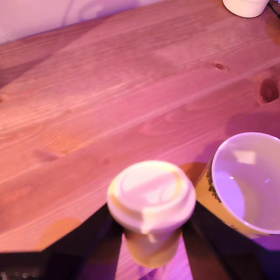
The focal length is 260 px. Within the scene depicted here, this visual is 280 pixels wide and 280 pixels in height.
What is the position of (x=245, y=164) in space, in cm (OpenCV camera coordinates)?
(10.2, 2.4, 26.0)

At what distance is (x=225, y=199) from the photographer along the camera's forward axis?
10.72 inches

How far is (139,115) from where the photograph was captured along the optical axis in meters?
0.314

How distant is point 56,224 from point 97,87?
0.544ft

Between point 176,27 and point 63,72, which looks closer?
point 63,72

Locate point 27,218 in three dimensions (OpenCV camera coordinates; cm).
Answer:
(-10.3, 7.3, 24.5)

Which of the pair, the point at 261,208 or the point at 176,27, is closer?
the point at 261,208

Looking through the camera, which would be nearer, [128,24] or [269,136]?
[269,136]

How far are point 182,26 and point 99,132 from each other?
0.219 m

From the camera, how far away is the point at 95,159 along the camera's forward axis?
0.921 feet

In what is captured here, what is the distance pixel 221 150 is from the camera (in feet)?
0.716

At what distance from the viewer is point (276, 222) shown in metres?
0.219

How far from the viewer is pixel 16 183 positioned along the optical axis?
0.851 ft

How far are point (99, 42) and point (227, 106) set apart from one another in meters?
0.191

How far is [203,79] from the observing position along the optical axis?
0.353 metres

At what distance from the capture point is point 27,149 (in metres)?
0.277

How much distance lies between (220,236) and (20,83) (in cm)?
30.1
